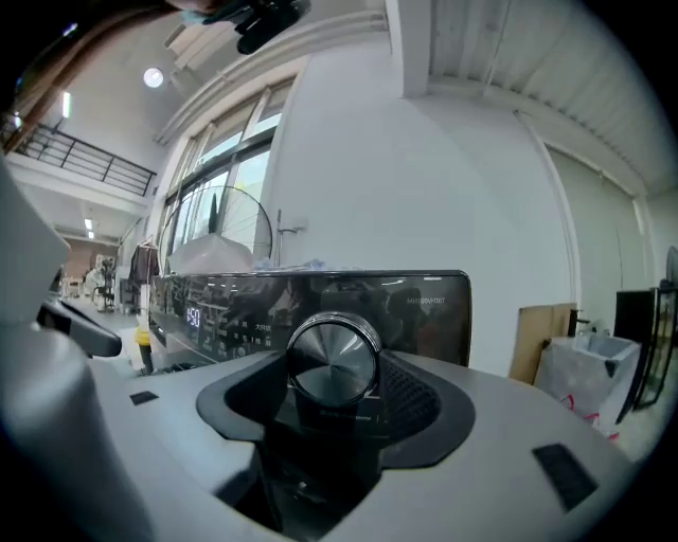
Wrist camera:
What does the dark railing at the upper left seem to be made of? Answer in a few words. Dark metal
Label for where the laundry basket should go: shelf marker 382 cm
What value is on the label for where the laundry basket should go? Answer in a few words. 382 cm
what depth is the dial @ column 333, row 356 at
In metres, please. 0.091
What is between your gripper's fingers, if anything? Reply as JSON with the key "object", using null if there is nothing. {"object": "round knob"}
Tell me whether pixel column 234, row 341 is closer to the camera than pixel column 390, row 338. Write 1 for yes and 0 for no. 0
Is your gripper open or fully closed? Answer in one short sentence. Your gripper is at least partly open.
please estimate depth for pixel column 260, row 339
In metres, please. 0.125
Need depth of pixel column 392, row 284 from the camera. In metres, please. 0.103
